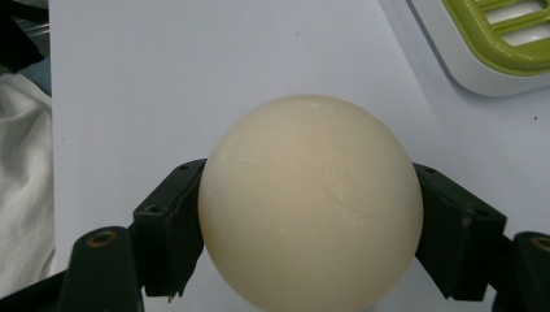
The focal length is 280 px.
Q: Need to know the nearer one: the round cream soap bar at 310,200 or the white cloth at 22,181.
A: the round cream soap bar
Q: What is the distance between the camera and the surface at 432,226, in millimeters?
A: about 76 millimeters
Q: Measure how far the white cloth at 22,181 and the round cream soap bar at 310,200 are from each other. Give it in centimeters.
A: about 28.0 centimeters
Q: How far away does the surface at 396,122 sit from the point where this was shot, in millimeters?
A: about 154 millimeters
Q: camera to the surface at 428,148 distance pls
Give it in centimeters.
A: about 14.8 centimeters
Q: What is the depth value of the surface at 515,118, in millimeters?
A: about 149 millimeters
